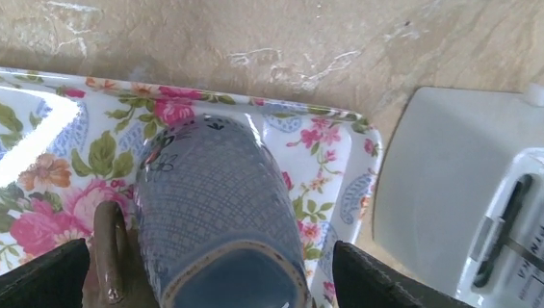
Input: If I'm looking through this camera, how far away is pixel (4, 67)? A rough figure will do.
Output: 15 cm
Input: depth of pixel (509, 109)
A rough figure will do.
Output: 20 cm
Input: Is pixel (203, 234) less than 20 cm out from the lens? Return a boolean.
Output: true
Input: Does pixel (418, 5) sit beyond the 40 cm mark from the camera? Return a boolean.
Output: false
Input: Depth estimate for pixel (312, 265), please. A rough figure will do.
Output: 24 cm
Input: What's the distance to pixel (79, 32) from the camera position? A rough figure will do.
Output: 17 cm
